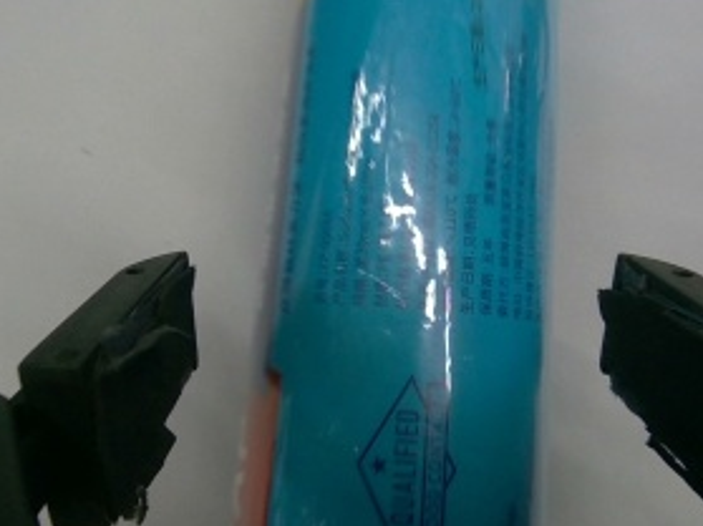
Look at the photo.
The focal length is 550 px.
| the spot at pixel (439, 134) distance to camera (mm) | 92 |
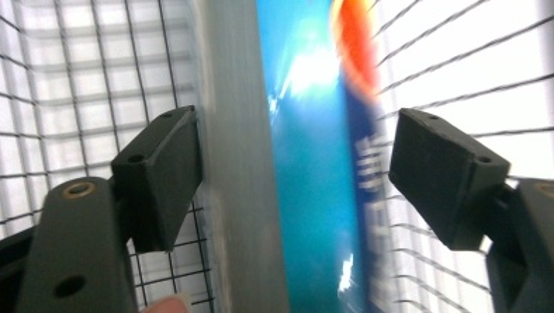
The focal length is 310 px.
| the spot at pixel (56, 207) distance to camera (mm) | 68 |
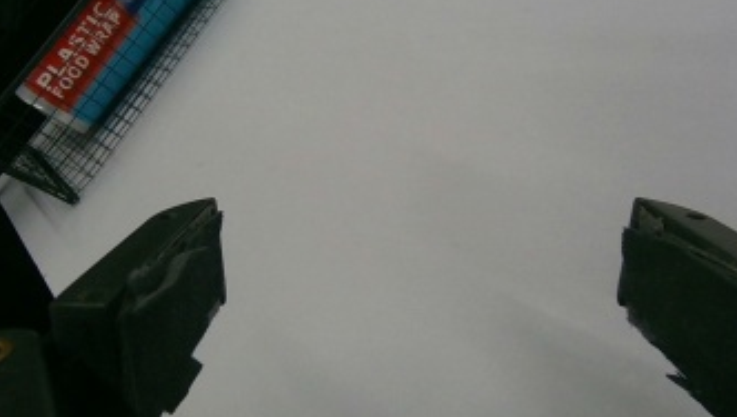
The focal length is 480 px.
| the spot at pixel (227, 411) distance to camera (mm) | 215 |
